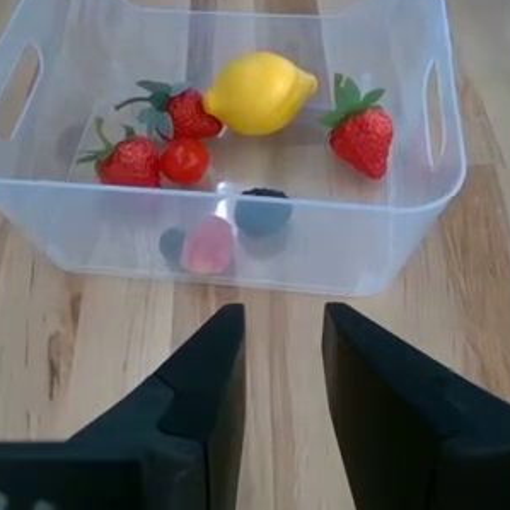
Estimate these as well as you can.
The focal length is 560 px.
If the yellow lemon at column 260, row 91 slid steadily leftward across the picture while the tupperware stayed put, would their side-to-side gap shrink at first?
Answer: Yes
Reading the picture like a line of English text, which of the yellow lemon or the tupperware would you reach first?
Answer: The tupperware
